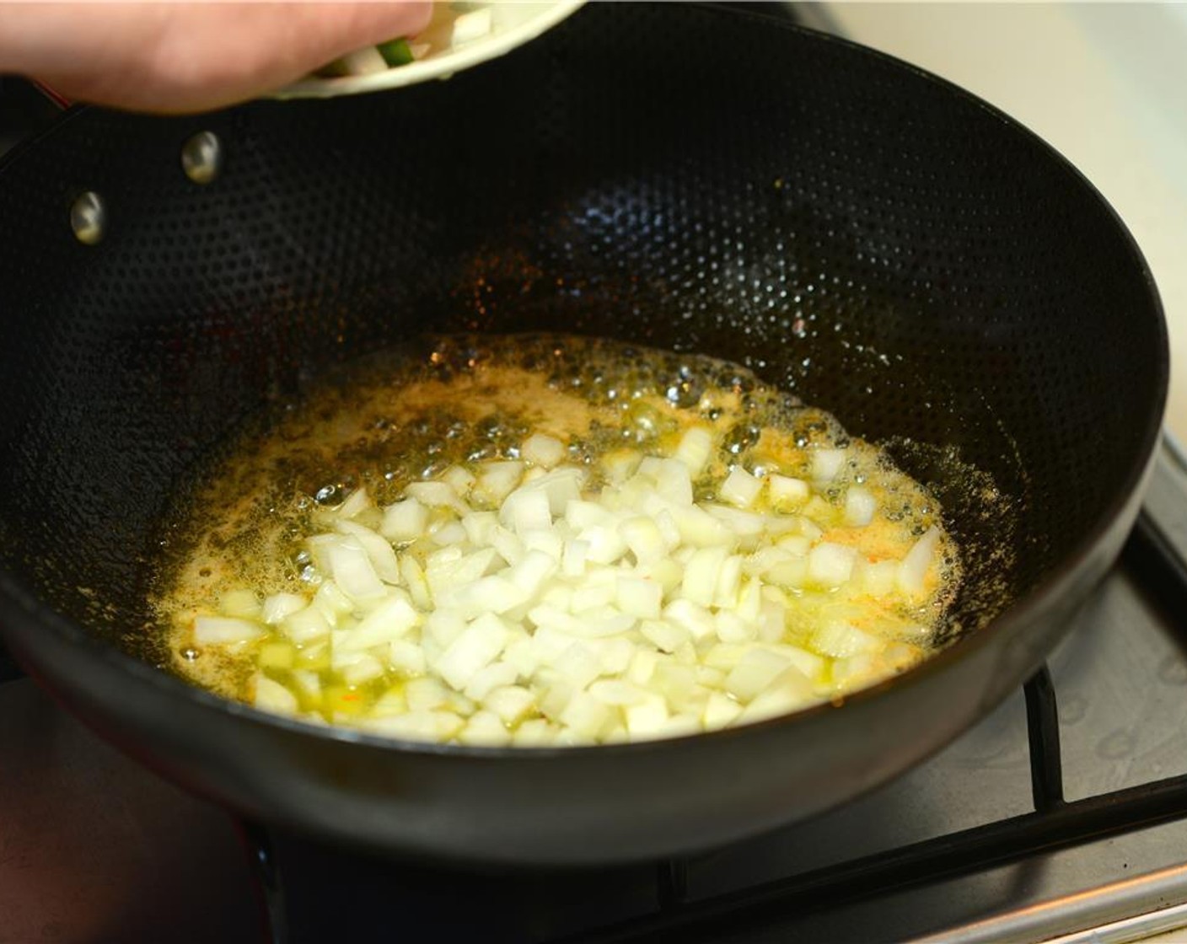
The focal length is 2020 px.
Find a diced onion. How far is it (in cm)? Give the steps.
Location: (591, 598)
Opposite edges: (194, 635), (936, 563)
Size in pixels = √((936 − 194)² + (635 − 563)²) = 745 px
Physical size ≈ 18.5 cm
Depth = focal length × physical size / size in pixels = 2020 × 18.5 / 745 = 50.2 cm
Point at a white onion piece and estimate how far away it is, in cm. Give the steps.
Location: (918, 564)
Opposite edges: (905, 592), (934, 526)
Size in pixels = √((934 − 905)² + (592 − 526)²) = 72 px
Physical size ≈ 1.8 cm
Depth = focal length × physical size / size in pixels = 2020 × 1.8 / 72 = 50.5 cm
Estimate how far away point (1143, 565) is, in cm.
53.1
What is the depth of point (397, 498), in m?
0.547
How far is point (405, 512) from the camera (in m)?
0.532
